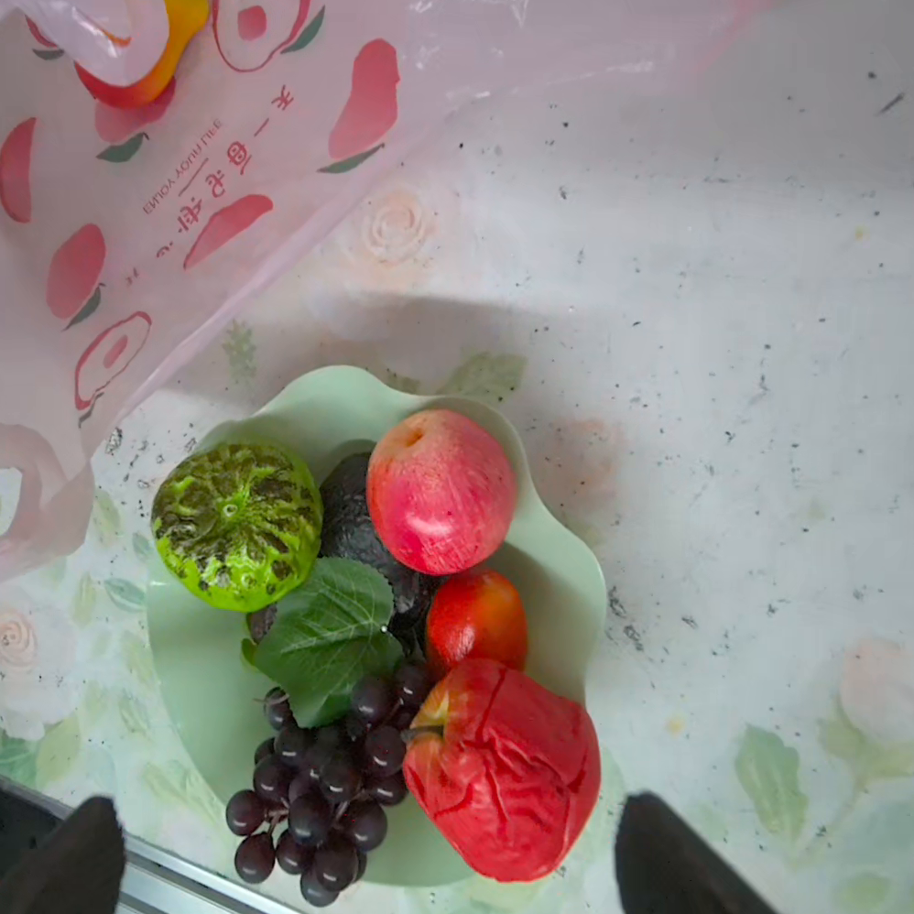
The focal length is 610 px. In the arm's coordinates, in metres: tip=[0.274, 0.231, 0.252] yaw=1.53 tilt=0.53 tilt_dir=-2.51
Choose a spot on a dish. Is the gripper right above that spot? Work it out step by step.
Dish: pixel (563, 563)
Going straight down, the gripper lands at: (514, 562)
Gap right in the picture ≈ 0.022 m
Gap up in the picture ≈ 0.005 m
Picture right, in the arm's axes = (cos(yaw), sin(yaw)) = (cos(1.53), sin(1.53)) = (0.041, 0.999)
Picture up, in the arm's axes = (-sin(yaw), cos(yaw)) = (-0.999, 0.041)
Move = gap right · picture right + gap up · picture up = 0.022 · (0.041, 0.999) + 0.005 · (-0.999, 0.041) = (-0.004, 0.022) m
Target = tip + move = (0.274, 0.231) + (-0.004, 0.022) = (0.270, 0.253) m
Distance to move = √((-0.004)² + 0.022²) = 0.022 m
Lined up (within 0.02 m)? 0.022 ≥ 0.02, so no
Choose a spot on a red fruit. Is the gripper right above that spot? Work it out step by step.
Red fruit: pixel (506, 772)
Going straight down, the gripper lands at: (514, 562)
Gap right in the picture ≈ 0.006 m
Gap up in the picture ≈ -0.054 m
Picture right, in the arm's axes = (cos(yaw), sin(yaw)) = (cos(1.53), sin(1.53)) = (0.041, 0.999)
Picture up, in the arm's axes = (-sin(yaw), cos(yaw)) = (-0.999, 0.041)
Move = gap right · picture right + gap up · picture up = 0.006 · (0.041, 0.999) + (-0.054) · (-0.999, 0.041) = (0.054, 0.004) m
Target = tip + move = (0.274, 0.231) + (0.054, 0.004) = (0.328, 0.235) m
Distance to move = √(0.054² + 0.004²) = 0.054 m
Lined up (within 0.02 m)? 0.054 ≥ 0.02, so no
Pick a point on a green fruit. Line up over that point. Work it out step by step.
Green fruit: pixel (236, 525)
Going straight down, the gripper lands at: (514, 562)
Gap right in the picture ≈ -0.107 m
Gap up in the picture ≈ 0.022 m
Picture right, in the arm's axes = (cos(yaw), sin(yaw)) = (cos(1.53), sin(1.53)) = (0.041, 0.999)
Picture up, in the arm's axes = (-sin(yaw), cos(yaw)) = (-0.999, 0.041)
Move = gap right · picture right + gap up · picture up = -0.107 · (0.041, 0.999) + 0.022 · (-0.999, 0.041) = (-0.026, -0.106) m
Target = tip + move = (0.274, 0.231) + (-0.026, -0.106) = (0.248, 0.125) m
Distance to move = √((-0.026)² + (-0.106)²) = 0.109 m
Lined up already (within 0.02 m)? 0.109 ≥ 0.02, so no
